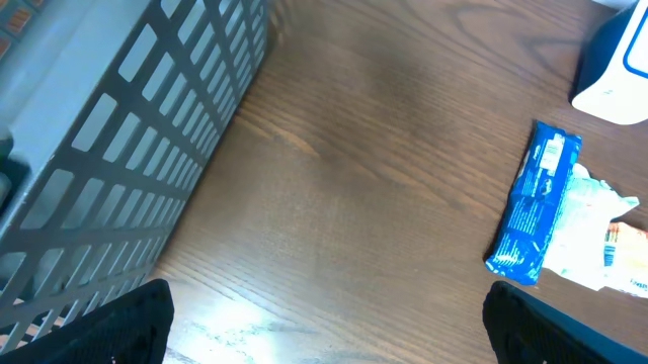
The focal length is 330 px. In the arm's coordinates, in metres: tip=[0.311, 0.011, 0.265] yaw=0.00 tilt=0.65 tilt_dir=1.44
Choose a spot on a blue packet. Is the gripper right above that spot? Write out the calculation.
Blue packet: pixel (513, 262)
Going straight down, the gripper lands at: (299, 259)
Error right in the image ≈ 0.237 m
Error up in the image ≈ -0.001 m
Image right, in the arm's axes = (cos(yaw), sin(yaw)) = (cos(0.00), sin(0.00)) = (1.000, 0.000)
Image up, in the arm's axes = (-sin(yaw), cos(yaw)) = (0.000, 1.000)
Move = error right * image right + error up * image up = 0.237 * (1.000, 0.000) + (-0.001) * (0.000, 1.000) = (0.237, -0.001) m
New position = tip + move = (0.311, 0.011) + (0.237, -0.001) = (0.548, 0.010) m
Length of the move = sqrt(0.237^2 + (-0.001)^2) = 0.237 m
Lined up (within 0.02 m)? 0.237 >= 0.02, so no
